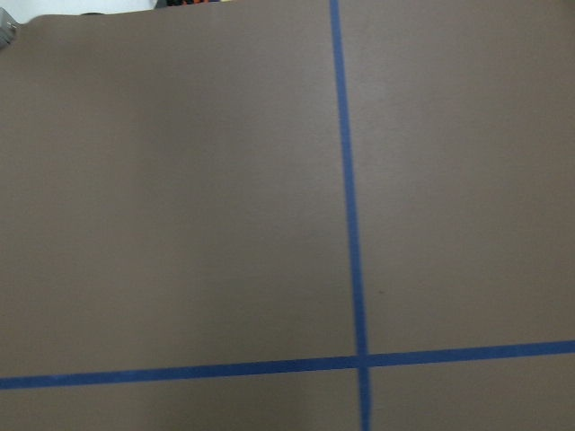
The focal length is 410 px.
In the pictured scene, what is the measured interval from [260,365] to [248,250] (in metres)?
0.104

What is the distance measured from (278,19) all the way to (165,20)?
5.21 inches

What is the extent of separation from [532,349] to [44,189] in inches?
19.11

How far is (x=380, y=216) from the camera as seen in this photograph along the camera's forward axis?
0.390m

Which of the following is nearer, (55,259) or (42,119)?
(55,259)

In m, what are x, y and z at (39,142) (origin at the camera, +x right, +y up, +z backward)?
(-0.270, 0.078, -0.449)

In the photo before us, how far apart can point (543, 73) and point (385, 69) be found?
0.157 metres

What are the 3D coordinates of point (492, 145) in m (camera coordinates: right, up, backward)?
(0.198, 0.066, -0.401)

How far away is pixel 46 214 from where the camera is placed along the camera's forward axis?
42.2 centimetres

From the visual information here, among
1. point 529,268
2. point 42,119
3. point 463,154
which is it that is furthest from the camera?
point 42,119

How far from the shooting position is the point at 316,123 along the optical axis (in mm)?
425

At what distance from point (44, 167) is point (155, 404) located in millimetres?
271

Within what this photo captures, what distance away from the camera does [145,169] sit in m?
0.427

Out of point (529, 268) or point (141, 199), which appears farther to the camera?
point (141, 199)

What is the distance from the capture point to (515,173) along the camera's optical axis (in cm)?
39.0

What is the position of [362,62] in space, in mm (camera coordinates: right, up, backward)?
(80, 162, -441)

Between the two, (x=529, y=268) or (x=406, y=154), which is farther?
(x=406, y=154)

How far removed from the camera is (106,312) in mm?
386

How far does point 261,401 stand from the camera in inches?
13.84

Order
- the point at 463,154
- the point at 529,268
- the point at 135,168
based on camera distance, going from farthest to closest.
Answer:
the point at 135,168
the point at 463,154
the point at 529,268

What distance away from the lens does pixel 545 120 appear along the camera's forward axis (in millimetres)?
403

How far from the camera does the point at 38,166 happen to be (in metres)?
0.440

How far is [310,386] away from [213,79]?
1.070ft
